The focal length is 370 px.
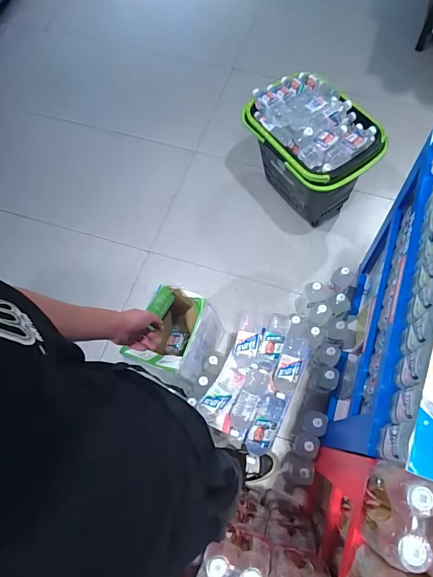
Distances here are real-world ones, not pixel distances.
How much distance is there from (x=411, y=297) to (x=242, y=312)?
0.88 m

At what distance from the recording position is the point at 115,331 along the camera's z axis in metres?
0.72

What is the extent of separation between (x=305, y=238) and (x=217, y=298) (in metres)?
0.48

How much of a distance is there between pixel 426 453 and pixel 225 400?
78.7cm

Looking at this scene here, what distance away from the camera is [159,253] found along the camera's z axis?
1.78 m

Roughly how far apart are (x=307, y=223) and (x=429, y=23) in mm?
1303

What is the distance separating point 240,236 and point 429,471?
1390 millimetres

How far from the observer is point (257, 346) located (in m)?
1.24

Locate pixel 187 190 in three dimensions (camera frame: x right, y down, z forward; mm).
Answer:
(-126, -485, 1886)

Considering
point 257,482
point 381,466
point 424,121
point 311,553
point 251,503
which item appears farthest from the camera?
point 424,121

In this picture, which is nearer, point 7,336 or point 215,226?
point 7,336

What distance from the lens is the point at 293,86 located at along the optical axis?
4.582 feet

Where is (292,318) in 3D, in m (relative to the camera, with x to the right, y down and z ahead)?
(0.281, 0.111, 1.296)

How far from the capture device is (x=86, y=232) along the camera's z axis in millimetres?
1835

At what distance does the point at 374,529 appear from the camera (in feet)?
1.63

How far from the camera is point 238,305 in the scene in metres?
1.56

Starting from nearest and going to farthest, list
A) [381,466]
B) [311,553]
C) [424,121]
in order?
[381,466] → [311,553] → [424,121]

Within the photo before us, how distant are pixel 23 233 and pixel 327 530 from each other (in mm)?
1752

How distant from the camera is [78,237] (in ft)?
5.98

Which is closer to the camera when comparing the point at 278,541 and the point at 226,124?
the point at 278,541

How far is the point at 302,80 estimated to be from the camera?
138.9cm

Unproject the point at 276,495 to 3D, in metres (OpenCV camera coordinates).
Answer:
(0.224, 0.750, 1.274)

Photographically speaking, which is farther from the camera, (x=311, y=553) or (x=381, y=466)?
(x=311, y=553)
